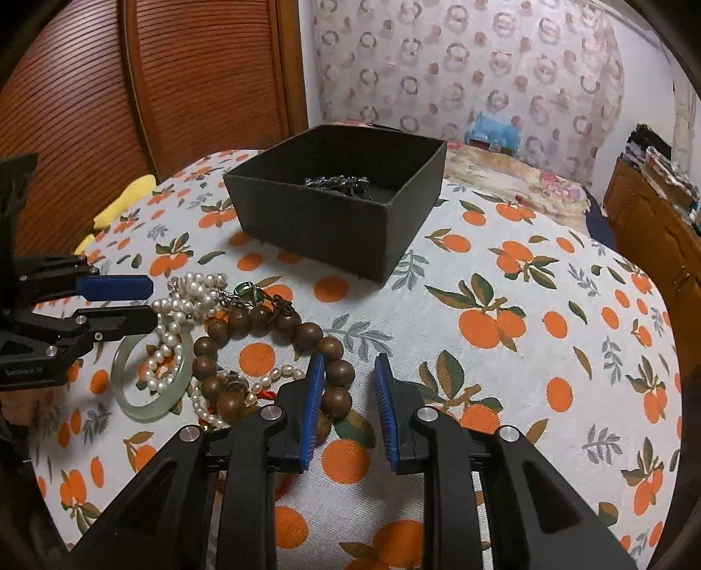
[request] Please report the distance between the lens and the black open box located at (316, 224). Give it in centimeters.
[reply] Depth: 15.5 cm.
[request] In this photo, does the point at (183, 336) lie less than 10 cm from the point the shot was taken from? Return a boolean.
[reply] false
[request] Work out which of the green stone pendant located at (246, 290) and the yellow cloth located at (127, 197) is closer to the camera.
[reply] The closer one is the green stone pendant.
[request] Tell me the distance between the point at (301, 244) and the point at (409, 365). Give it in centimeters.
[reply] Just about 10.4 cm.
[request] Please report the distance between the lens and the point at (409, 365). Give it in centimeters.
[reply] It's 13.1 cm away.
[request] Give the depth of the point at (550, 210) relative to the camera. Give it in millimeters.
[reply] The depth is 757 mm.
